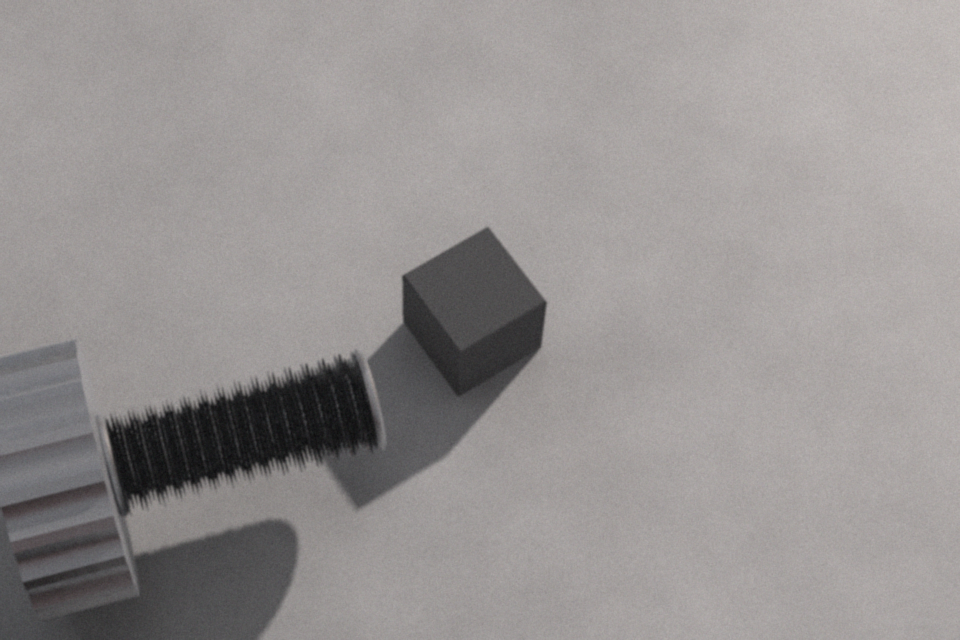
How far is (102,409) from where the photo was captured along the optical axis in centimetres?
37.7

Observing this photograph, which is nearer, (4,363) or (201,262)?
(4,363)

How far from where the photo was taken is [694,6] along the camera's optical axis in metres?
0.43

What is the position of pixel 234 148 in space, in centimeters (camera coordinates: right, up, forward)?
(-5.2, 3.6, 40.6)

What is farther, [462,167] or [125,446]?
[462,167]

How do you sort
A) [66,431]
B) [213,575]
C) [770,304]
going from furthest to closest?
[770,304]
[213,575]
[66,431]

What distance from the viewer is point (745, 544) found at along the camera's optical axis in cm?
36.8

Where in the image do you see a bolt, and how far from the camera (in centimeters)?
(102, 469), 32.5 centimeters

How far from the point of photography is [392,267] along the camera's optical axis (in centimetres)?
39.4

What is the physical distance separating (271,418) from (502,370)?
0.193 ft

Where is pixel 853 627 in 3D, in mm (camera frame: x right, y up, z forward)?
(70, -58, 361)

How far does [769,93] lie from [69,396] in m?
0.17

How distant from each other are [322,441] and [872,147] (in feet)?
0.47

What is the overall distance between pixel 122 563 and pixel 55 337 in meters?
0.07

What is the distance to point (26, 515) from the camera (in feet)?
1.06

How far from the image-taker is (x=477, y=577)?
14.31 inches

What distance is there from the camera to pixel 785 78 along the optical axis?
16.47 inches

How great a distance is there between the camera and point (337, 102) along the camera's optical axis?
412 mm
